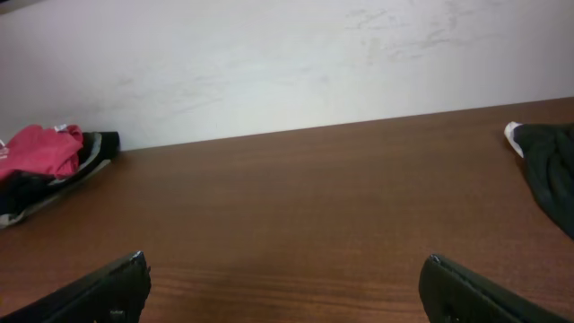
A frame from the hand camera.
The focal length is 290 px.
- what sideways move puts the gripper in line with the dark garment near column 544, row 140 in cm?
- Should be 33.8 cm to the right.
- Estimate depth: the dark garment near column 544, row 140. Report lengths in cm.
- About 37.6 cm from the camera.
